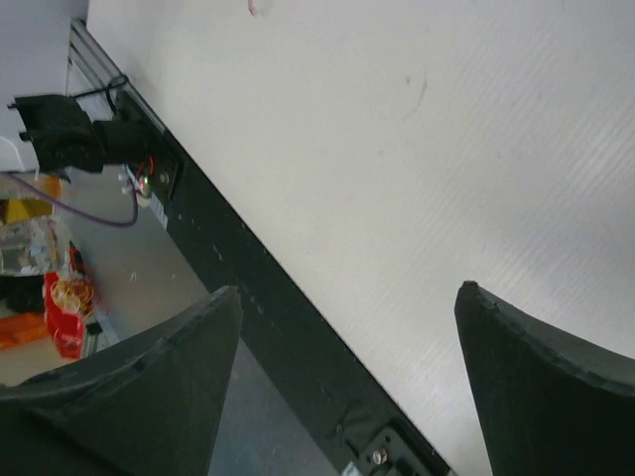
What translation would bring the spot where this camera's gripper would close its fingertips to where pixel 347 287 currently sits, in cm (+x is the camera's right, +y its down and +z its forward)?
(1.8, 2.7, 25.5)

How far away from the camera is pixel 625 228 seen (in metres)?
0.239

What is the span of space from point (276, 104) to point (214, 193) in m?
0.155

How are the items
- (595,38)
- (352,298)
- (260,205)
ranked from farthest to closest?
(260,205)
(352,298)
(595,38)

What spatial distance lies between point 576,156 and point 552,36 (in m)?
0.076

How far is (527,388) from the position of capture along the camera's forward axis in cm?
8.7

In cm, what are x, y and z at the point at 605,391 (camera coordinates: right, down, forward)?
(4.3, 2.3, 6.0)

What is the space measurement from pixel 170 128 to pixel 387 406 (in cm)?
44.5

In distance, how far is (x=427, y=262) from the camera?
339 mm

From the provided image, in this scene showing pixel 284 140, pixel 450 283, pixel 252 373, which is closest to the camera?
pixel 450 283

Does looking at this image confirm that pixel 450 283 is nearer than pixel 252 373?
Yes

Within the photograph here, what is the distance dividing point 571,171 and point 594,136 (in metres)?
0.024

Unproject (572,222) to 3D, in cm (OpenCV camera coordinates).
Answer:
(16.2, -1.0, 25.9)

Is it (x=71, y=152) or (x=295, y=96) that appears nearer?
(x=295, y=96)

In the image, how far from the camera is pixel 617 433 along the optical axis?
5.7cm

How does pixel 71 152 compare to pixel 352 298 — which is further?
pixel 71 152

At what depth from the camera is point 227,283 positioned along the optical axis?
54.9 centimetres

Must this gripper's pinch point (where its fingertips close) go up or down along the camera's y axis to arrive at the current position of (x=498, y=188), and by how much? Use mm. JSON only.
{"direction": "up", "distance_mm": 53}

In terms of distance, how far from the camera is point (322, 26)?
378mm

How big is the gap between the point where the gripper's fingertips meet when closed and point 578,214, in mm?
190

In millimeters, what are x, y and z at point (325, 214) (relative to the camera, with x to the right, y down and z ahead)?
(9, -22, 410)

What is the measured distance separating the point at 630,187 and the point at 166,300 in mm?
622

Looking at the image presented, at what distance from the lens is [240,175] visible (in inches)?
19.45

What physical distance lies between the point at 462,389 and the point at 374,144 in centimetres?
21.3

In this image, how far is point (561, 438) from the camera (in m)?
0.073

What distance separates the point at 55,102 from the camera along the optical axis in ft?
1.816

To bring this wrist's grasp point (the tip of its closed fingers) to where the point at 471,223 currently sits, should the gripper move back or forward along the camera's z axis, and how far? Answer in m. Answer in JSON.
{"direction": "forward", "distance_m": 0.158}
